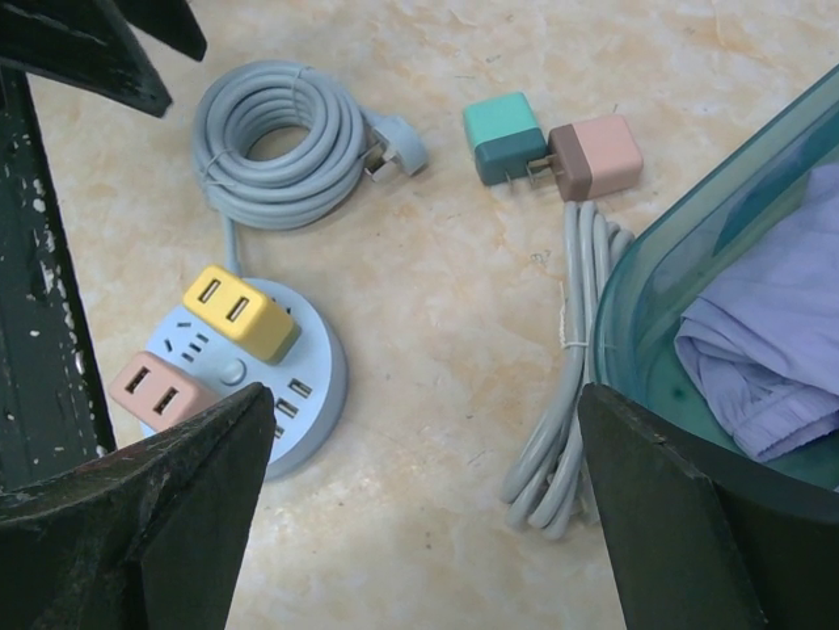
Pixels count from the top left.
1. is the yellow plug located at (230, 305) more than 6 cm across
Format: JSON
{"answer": false}
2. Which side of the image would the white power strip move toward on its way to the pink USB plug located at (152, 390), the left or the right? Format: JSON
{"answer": "left"}
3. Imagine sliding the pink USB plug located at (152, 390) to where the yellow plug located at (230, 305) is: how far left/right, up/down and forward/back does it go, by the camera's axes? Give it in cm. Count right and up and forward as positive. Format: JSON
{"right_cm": 3.0, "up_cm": 3.8, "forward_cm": 1.2}
